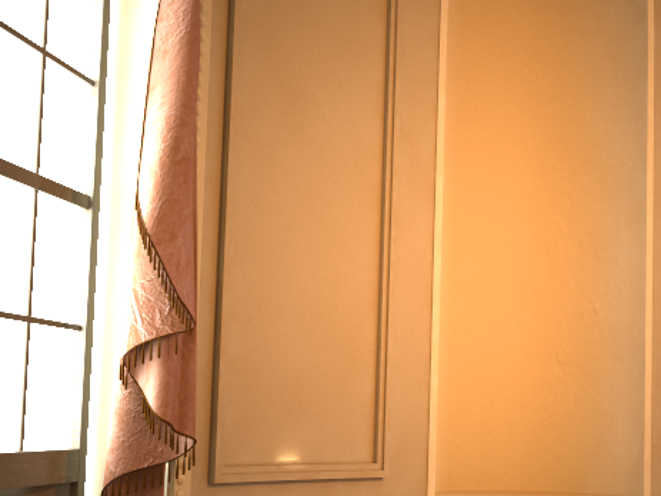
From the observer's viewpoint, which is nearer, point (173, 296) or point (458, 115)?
point (173, 296)

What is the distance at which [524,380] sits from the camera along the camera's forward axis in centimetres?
465

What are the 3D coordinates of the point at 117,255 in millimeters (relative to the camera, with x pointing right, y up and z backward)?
(-546, -20, -3351)

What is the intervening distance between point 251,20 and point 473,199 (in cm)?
147

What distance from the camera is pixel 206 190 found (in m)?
3.33

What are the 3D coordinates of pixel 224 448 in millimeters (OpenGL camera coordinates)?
(-271, -518, -3306)

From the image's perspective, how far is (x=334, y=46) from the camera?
3765mm

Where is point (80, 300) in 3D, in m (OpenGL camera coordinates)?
(-0.63, -0.14, -3.28)

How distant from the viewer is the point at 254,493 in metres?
3.41

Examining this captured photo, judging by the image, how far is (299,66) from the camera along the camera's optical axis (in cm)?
365

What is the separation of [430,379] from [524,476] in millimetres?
897

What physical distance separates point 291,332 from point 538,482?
1.50 m

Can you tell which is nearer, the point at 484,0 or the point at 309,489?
the point at 309,489

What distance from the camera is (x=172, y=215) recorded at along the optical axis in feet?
10.1

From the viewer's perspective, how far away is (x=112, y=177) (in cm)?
339

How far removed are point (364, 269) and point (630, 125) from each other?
1386mm

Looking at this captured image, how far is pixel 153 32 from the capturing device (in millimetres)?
3400

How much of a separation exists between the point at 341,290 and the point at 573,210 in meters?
1.34

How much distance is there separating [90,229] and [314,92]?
794mm

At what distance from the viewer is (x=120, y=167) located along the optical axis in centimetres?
338

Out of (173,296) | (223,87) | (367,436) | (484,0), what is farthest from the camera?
(484,0)

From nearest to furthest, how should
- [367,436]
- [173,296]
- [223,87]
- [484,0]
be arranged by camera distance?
[173,296] < [223,87] < [367,436] < [484,0]

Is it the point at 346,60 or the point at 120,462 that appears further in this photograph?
the point at 346,60
